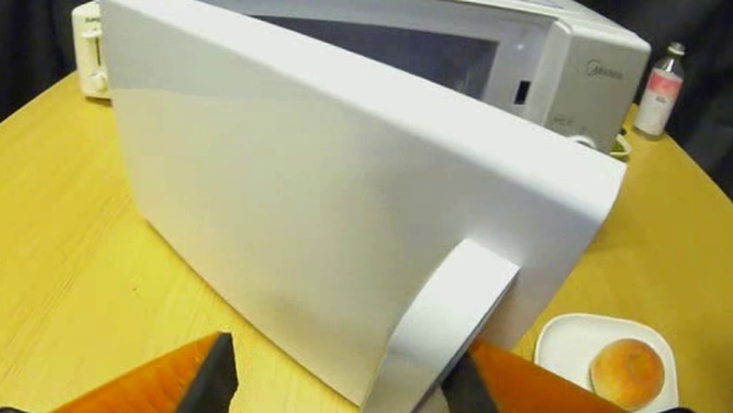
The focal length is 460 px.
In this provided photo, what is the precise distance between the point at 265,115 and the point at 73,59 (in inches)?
33.96

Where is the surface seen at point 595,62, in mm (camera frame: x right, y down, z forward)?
(173, -116, 284)

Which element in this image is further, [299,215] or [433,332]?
[299,215]

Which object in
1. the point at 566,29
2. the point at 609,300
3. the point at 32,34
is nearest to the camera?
the point at 566,29

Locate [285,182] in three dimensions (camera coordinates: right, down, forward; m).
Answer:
(-0.034, -0.011, 0.183)

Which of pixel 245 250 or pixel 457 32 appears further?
pixel 457 32

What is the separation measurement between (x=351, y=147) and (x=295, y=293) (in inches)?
4.62

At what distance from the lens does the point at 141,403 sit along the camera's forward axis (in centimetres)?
9.8

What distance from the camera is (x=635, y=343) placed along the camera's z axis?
0.29m

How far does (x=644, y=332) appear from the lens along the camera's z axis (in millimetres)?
349

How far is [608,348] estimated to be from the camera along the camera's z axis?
0.964ft

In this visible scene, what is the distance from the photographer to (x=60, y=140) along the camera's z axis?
0.48 metres

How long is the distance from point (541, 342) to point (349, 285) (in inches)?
9.05

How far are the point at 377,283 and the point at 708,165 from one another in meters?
1.08

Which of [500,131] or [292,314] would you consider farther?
[292,314]

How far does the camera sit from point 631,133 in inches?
26.42

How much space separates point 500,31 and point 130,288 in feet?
1.21

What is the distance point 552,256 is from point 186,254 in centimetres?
28.7

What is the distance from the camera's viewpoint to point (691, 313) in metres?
0.38

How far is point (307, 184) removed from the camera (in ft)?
0.57

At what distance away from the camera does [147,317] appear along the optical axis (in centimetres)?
30.8

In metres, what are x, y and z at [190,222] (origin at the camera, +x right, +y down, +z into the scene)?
(-0.117, 0.014, 0.284)

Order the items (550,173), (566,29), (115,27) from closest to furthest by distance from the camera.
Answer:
(550,173) → (115,27) → (566,29)
